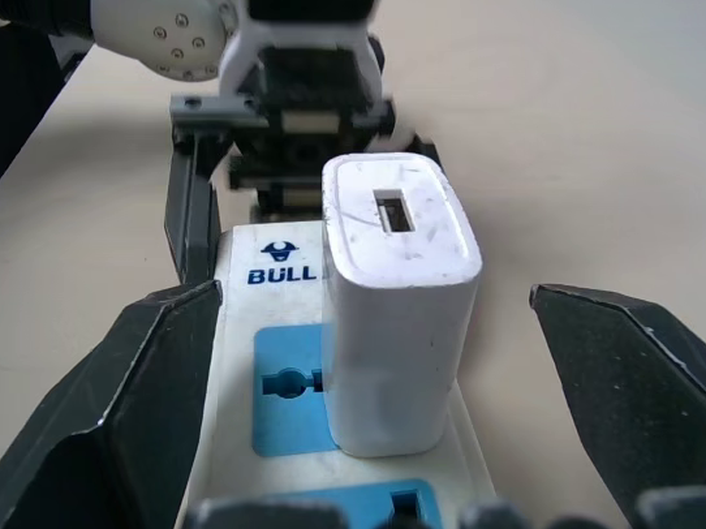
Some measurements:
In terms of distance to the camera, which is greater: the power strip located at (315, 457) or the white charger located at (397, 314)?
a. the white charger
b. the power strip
b. the power strip
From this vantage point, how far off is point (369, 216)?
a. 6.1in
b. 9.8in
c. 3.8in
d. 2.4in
c. 3.8in
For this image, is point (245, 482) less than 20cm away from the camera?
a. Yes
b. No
a. Yes
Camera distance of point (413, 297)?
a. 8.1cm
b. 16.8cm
a. 8.1cm
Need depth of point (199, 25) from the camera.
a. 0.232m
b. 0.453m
a. 0.232m
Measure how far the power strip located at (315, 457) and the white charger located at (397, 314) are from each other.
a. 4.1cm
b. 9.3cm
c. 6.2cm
a. 4.1cm
